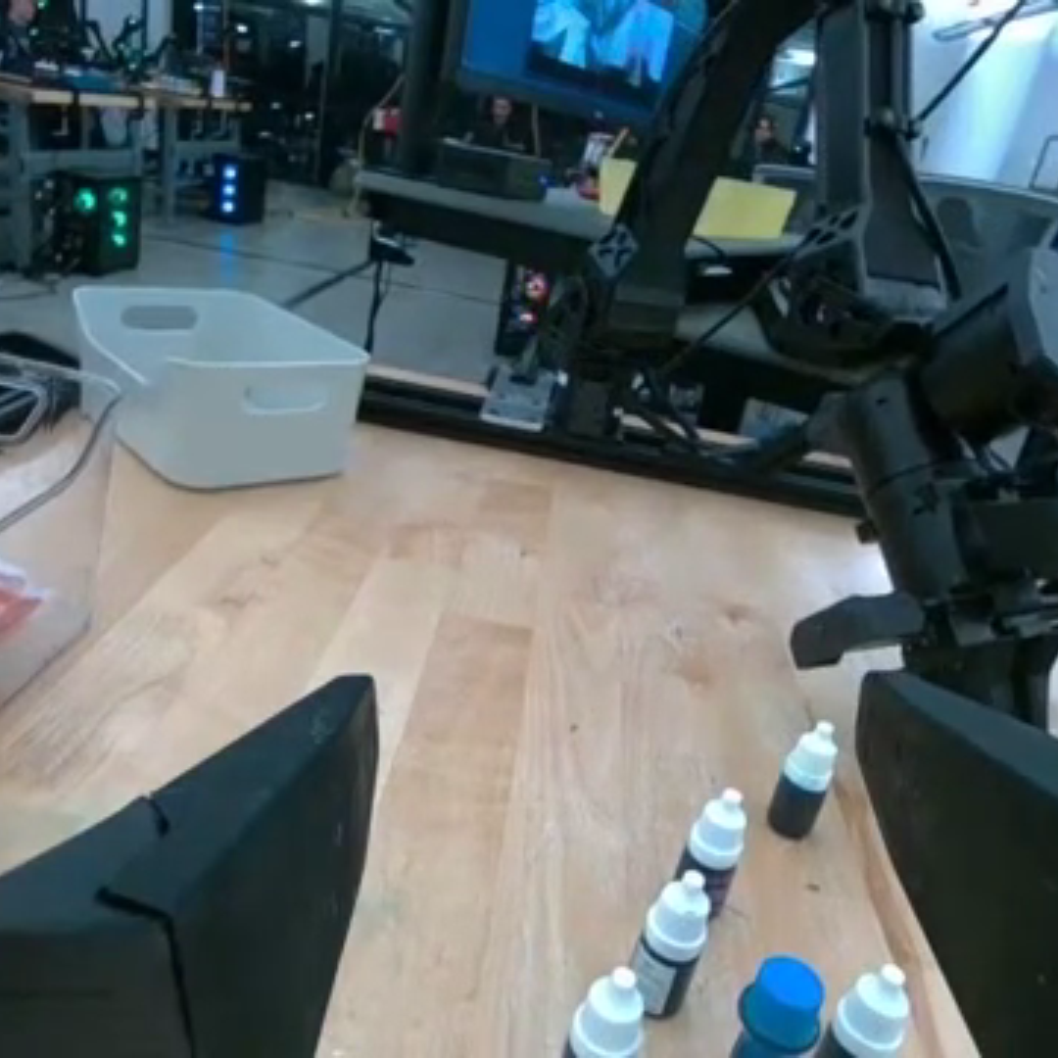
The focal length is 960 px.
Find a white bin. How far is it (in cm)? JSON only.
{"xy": [236, 377], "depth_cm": 56.3}
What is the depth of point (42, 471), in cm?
58.1
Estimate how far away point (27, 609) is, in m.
0.389
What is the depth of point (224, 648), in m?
0.437
